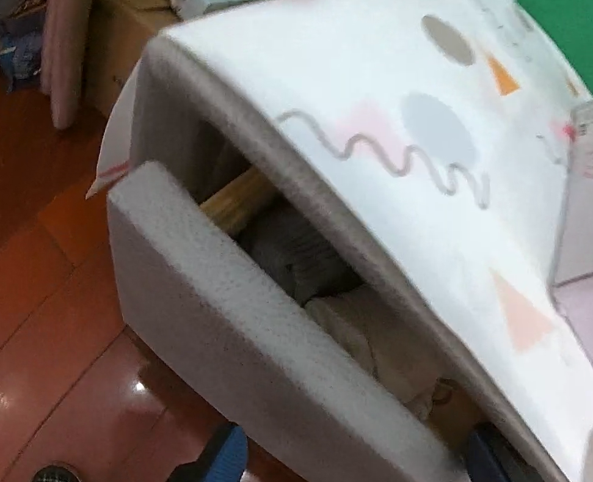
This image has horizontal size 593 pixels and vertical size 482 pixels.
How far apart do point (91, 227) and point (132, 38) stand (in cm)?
26.6

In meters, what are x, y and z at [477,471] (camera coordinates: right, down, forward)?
(0.054, 0.068, 0.088)

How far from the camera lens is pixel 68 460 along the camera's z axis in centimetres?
34.3

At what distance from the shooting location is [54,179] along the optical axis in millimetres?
457

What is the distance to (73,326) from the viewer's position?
1.344 ft

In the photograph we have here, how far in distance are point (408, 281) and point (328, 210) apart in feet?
0.09

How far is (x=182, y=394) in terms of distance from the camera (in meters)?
0.44

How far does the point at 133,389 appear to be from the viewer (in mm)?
414

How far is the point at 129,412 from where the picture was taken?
40.0 cm

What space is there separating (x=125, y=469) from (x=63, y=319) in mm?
202

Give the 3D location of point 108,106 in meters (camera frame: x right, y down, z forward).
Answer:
(-0.296, -0.223, 0.513)

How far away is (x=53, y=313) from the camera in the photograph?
1.325ft

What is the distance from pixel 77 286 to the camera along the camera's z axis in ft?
1.41

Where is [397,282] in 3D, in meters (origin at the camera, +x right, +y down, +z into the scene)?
(0.025, 0.010, 0.090)

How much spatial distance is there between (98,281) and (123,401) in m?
0.15

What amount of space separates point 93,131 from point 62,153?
5.9 centimetres

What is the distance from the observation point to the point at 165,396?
427 millimetres

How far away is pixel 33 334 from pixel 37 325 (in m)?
0.01
